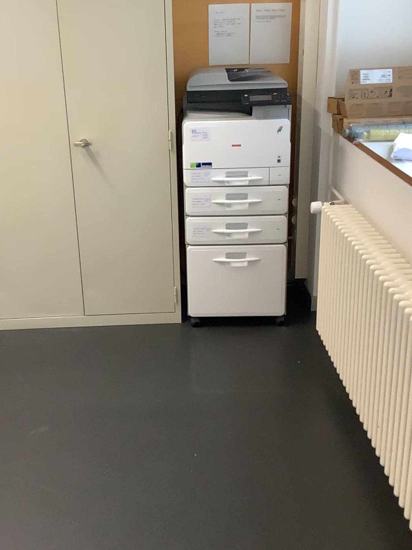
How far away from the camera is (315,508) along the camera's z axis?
2102mm

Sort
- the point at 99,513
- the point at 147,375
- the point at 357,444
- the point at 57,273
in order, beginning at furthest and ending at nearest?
the point at 57,273
the point at 147,375
the point at 357,444
the point at 99,513

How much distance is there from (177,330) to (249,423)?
32.8 inches

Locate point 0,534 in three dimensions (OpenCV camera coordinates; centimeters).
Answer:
(-63, 80, 200)

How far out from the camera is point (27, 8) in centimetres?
269

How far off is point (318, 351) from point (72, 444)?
4.02ft

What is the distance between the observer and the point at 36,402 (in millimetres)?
2658

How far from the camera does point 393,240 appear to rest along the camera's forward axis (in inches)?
92.4

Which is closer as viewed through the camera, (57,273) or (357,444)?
(357,444)

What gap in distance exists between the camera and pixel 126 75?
111 inches

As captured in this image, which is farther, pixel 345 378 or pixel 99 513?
pixel 345 378

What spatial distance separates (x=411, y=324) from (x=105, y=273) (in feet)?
5.91

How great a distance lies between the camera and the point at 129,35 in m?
2.76

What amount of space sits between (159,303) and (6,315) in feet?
2.58

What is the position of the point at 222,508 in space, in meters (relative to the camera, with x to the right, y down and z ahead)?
(0.05, 0.74, 2.10)

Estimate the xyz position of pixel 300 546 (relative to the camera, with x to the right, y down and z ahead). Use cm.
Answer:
(28, 80, 196)

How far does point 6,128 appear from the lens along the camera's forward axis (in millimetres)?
2894

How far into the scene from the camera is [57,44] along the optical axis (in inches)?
109

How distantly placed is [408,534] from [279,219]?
151 cm

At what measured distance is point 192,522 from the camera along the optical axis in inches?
80.3

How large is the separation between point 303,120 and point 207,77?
52cm

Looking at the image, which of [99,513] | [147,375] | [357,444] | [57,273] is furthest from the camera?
[57,273]
